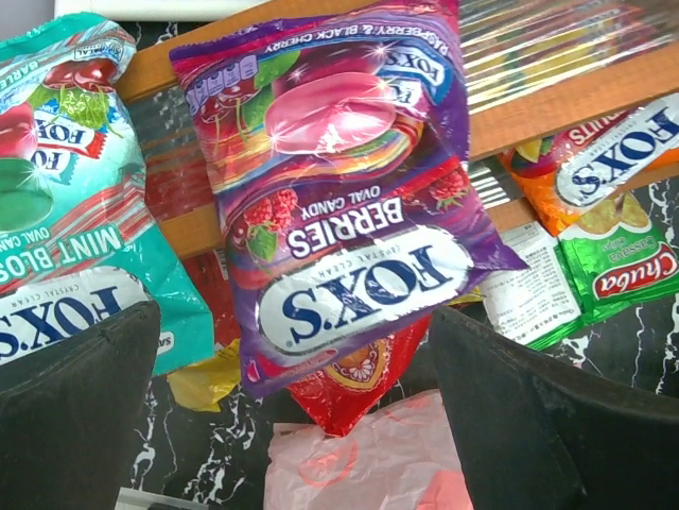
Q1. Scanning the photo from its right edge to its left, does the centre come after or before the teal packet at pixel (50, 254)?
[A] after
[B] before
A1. B

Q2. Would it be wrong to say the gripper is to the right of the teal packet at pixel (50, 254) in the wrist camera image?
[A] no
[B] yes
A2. A

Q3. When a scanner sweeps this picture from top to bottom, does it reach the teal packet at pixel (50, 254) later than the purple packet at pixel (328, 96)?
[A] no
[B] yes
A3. B

